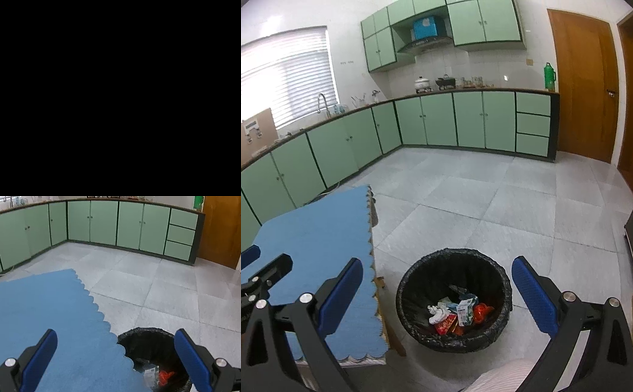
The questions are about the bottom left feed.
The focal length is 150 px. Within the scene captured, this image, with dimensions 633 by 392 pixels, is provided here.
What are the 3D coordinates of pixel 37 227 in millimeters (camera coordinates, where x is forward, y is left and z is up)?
(1817, 1170, 937)

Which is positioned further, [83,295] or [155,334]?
[155,334]

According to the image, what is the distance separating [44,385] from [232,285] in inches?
88.97

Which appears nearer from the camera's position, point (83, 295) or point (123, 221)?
point (83, 295)

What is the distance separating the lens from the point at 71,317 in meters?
0.376

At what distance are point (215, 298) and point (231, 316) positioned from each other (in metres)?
0.286

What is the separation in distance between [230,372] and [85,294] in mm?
429

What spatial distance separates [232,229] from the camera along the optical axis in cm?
197.4

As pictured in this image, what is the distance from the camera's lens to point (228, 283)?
5.785 ft

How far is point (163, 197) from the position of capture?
2144mm

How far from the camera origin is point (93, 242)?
244.5 centimetres

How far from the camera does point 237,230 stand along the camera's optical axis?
194.3 cm

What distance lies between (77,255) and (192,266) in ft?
5.451

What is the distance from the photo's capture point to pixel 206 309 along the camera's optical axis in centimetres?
127.0

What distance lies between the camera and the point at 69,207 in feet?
7.336

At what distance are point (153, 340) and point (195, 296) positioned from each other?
1.015 meters

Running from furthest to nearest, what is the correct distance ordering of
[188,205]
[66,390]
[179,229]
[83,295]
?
[188,205] → [179,229] → [83,295] → [66,390]

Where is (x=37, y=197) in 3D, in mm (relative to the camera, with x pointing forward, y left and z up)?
(2042, 1467, 1707)

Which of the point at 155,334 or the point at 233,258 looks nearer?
the point at 155,334

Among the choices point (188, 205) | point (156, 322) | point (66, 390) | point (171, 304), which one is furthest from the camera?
point (188, 205)

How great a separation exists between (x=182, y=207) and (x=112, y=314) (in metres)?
1.630

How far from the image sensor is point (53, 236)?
2198mm

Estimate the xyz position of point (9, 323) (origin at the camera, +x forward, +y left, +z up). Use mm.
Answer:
(334, 298, -81)
